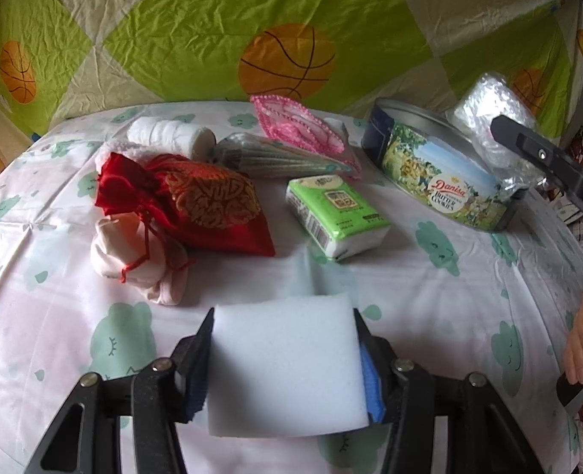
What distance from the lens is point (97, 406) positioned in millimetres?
47

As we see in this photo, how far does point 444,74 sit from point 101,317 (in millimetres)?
586

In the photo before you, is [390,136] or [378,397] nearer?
[378,397]

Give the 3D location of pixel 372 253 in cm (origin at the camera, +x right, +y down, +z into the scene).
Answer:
(6.1, 1.2, 19.1)

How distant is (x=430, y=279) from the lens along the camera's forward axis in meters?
0.18

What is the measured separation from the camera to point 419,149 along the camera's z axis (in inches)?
9.38

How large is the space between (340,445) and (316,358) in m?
0.06

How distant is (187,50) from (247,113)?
14.7 cm

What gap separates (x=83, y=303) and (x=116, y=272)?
0.04 metres

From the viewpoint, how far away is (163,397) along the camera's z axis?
0.06 m

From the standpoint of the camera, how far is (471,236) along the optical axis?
0.24 metres

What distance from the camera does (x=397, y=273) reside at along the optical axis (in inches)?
7.12

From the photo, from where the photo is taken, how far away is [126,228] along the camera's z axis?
12.4 centimetres

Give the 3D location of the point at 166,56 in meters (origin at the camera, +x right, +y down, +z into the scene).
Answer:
(-0.188, -0.281, 0.297)

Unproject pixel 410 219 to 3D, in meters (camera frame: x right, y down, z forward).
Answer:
(0.116, -0.018, 0.235)

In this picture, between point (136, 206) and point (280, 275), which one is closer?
point (136, 206)

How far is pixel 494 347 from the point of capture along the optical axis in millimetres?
141

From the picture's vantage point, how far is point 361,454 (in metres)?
0.09

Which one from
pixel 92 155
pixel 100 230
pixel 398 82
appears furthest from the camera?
pixel 398 82

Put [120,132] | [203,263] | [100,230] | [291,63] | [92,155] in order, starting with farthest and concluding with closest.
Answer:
[291,63] → [120,132] → [92,155] → [203,263] → [100,230]

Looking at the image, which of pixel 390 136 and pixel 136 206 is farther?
pixel 390 136

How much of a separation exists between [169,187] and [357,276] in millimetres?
133

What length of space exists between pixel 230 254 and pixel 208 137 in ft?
0.33
